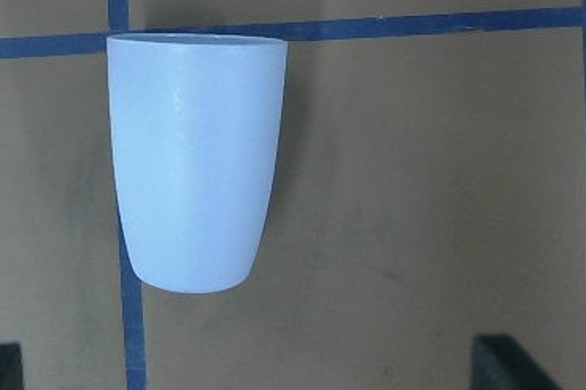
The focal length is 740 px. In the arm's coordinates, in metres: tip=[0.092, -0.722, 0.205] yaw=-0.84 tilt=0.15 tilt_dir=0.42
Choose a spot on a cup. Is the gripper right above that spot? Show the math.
Cup: pixel (196, 97)
Going straight down, the gripper lands at: (204, 248)
Gap right in the image ≈ -0.003 m
Gap up in the image ≈ 0.061 m
Image right, in the arm's axes = (cos(yaw), sin(yaw)) = (cos(-0.84), sin(-0.84)) = (0.667, -0.745)
Image up, in the arm's axes = (-sin(yaw), cos(yaw)) = (0.745, 0.667)
Move = gap right × image right + gap up × image up = -0.003 × (0.667, -0.745) + 0.061 × (0.745, 0.667) = (0.043, 0.043) m
New position = tip + move = (0.092, -0.722) + (0.043, 0.043) = (0.135, -0.679) m
Length of the move = √(0.043² + 0.043²) = 0.061 m
Lined up (within 0.02 m)? 0.061 ≥ 0.02, so no
